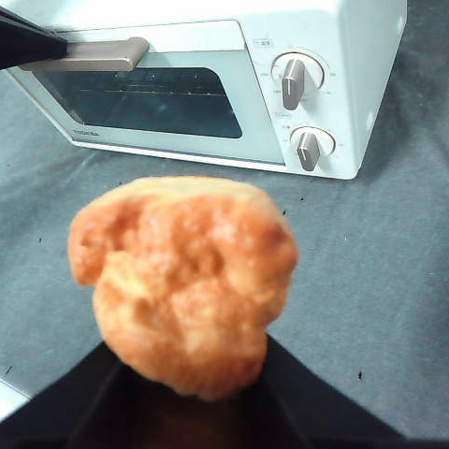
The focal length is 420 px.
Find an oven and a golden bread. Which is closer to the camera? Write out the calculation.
Oven: at (188, 84), depth ≈ 36.0 cm
Golden bread: at (183, 282), depth ≈ 7.9 cm
Depths: 7.9 < 36.0
Closer: golden bread
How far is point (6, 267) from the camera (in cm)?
52.6
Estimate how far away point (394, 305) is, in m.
0.337
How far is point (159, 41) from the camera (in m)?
0.319
